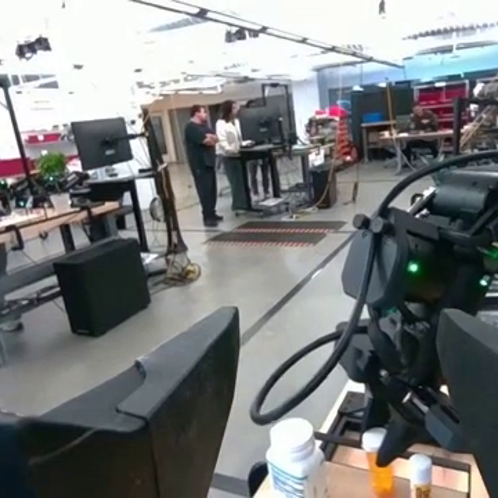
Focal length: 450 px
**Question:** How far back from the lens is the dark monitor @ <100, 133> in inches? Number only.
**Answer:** 146.1

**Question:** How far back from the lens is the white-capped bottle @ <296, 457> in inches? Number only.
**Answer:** 15.9

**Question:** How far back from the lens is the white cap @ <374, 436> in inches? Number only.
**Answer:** 17.5

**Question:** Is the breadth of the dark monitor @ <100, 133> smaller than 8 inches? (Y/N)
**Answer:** N.

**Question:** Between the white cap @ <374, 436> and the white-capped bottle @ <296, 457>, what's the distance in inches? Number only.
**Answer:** 3.4

